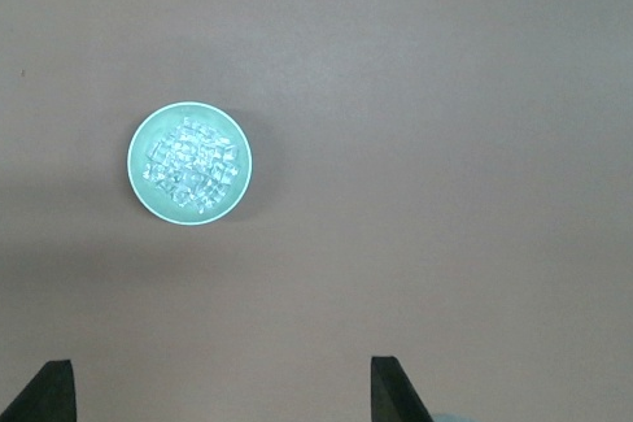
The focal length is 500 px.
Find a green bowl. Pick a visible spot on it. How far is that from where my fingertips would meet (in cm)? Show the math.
Where the fingertips would meet: at (222, 366), depth ≈ 16.4 cm
Green bowl: at (165, 120), depth ≈ 56.4 cm
Forward = object depth - fingertip depth = 56.4 - 16.4 = 40.0 cm
Right of the fingertips ≈ -9.1 cm
Down from the fingertips ≈ -13.1 cm
Straight-line distance = √(forward² + right² + down²) = √(40.0² + (-9.1)² + (-13.1)²) = 43.1 cm
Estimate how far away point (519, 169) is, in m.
0.630
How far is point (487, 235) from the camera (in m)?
0.639
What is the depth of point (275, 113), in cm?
60.0
